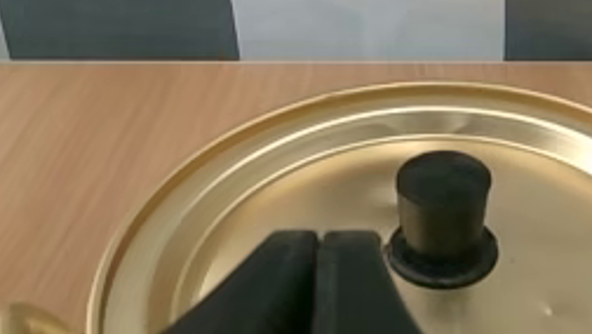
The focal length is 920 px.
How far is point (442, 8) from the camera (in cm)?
47.6
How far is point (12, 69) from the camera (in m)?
0.467
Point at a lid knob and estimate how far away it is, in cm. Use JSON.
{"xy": [440, 248], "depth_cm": 22.1}
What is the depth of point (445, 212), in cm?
21.5
